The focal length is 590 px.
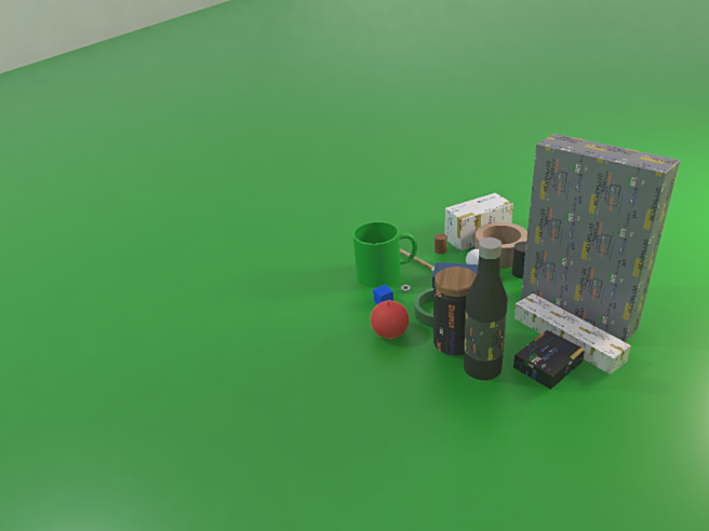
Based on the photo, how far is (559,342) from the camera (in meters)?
0.92

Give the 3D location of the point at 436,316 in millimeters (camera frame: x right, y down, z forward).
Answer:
(131, 82, 933)

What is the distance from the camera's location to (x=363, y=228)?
115.5 centimetres

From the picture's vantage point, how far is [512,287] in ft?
3.62

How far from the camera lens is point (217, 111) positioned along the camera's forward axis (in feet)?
7.07

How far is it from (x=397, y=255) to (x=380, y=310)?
6.87 inches

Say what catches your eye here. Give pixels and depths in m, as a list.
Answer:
- bottle (485, 315): 0.835 m
- mug (380, 257): 1.100 m
- box (548, 358): 0.892 m

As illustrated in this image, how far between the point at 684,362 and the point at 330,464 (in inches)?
22.51

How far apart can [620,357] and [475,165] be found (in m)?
0.81

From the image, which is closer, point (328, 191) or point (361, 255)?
point (361, 255)

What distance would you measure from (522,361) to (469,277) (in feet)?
0.50

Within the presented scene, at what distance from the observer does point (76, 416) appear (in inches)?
35.84

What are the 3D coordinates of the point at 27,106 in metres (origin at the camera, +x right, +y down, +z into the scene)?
(-1.322, -0.644, 2.409)

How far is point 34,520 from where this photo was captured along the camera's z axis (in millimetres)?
756

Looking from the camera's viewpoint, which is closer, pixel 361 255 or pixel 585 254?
pixel 585 254

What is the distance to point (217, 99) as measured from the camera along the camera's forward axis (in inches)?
89.81

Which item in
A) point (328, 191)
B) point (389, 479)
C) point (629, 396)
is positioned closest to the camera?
point (389, 479)

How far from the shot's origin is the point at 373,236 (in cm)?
117.3
